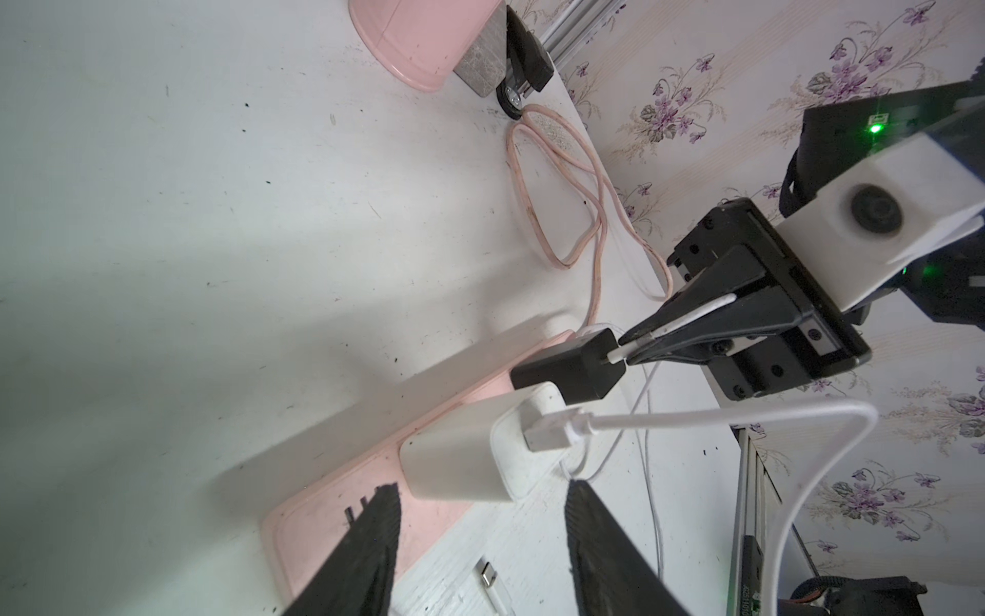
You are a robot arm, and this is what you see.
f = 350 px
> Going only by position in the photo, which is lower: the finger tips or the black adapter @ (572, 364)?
The finger tips.
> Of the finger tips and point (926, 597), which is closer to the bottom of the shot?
Point (926, 597).
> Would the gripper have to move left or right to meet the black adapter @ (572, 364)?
Right.
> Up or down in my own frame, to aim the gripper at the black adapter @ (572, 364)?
Down.
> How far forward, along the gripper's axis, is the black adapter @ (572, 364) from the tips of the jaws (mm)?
86 millimetres.
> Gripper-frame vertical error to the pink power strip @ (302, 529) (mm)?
Down 30 millimetres.
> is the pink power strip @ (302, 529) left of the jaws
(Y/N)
Y.
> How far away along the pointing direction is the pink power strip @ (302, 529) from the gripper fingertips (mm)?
10 millimetres.
